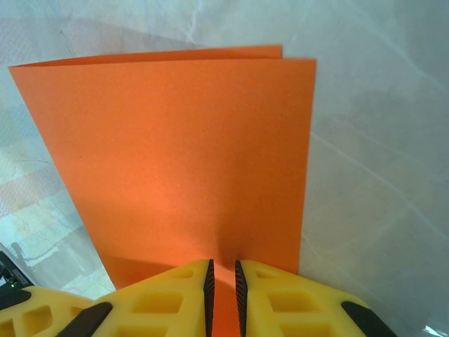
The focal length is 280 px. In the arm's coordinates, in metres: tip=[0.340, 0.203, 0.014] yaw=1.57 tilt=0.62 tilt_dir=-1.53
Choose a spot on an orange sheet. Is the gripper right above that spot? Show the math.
Orange sheet: pixel (178, 154)
Where the gripper would land: (227, 270)
Error right in the image ≈ -0.015 m
Error up in the image ≈ 0.041 m
Image right, in the arm's axes = (cos(yaw), sin(yaw)) = (cos(1.57), sin(1.57)) = (0.001, 1.000)
Image up, in the arm's axes = (-sin(yaw), cos(yaw)) = (-1.000, 0.001)
Move = error right * image right + error up * image up = -0.015 * (0.001, 1.000) + 0.041 * (-1.000, 0.001) = (-0.041, -0.015) m
Target = tip + move = (0.340, 0.203) + (-0.041, -0.015) = (0.299, 0.188) m
Distance to move = sqrt((-0.041)^2 + (-0.015)^2) = 0.044 m
Lined up (within 0.02 m)? 0.044 >= 0.02, so no
